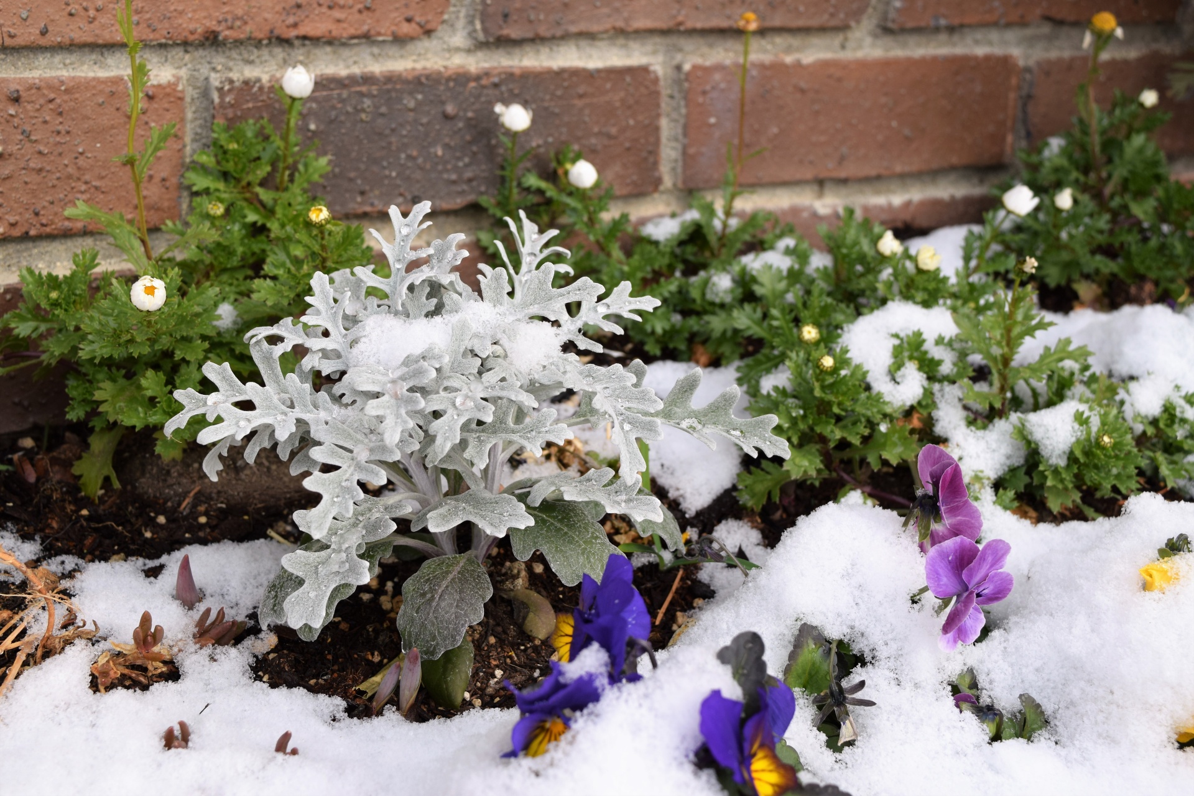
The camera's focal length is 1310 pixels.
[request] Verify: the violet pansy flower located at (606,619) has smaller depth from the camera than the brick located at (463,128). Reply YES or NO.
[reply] YES
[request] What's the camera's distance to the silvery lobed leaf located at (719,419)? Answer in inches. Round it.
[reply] Maybe 20 in.
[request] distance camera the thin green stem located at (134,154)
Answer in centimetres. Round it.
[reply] Somewhere near 55 cm.
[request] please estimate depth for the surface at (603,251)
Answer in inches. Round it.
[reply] That's 26 in.
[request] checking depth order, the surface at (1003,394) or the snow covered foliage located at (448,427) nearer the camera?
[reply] The snow covered foliage located at (448,427) is nearer.
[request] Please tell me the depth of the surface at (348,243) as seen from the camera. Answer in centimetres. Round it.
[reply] I'd estimate 56 cm.
